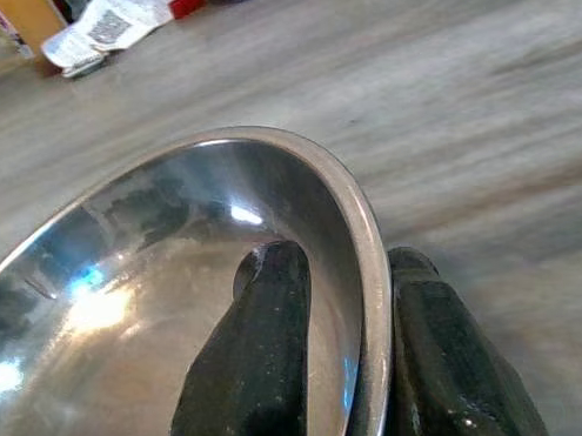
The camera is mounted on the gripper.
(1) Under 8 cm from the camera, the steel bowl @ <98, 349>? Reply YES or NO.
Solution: NO
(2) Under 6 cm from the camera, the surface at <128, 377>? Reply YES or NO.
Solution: NO
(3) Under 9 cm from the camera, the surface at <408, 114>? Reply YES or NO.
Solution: NO
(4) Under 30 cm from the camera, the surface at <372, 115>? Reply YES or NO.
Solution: YES
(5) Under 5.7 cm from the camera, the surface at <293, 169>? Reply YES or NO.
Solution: NO
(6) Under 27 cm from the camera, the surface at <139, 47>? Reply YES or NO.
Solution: NO
